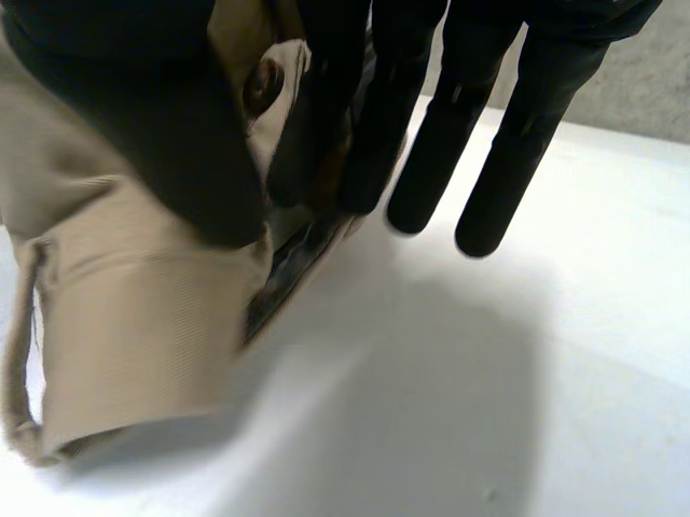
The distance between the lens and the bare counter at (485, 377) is 15.6 cm.
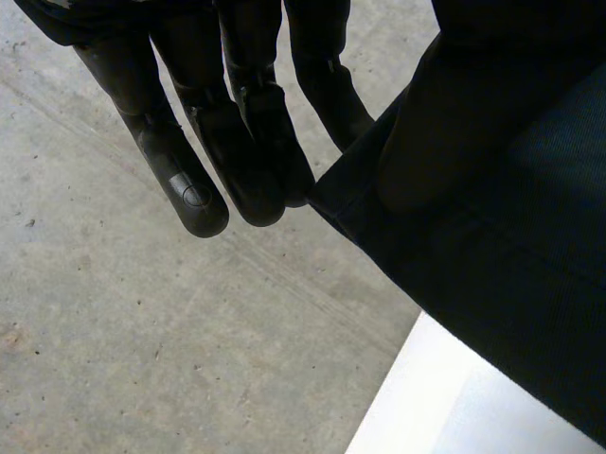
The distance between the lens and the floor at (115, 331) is 45.2 cm.
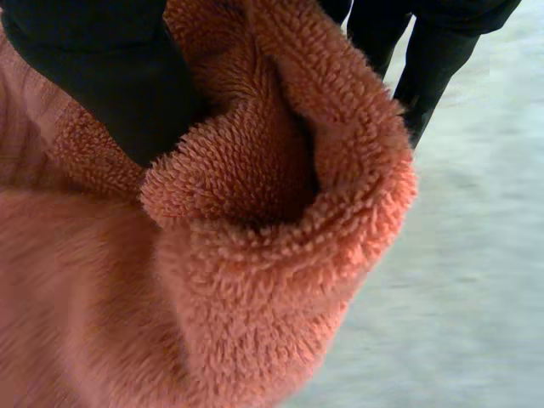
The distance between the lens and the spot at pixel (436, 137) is 54.7 cm.
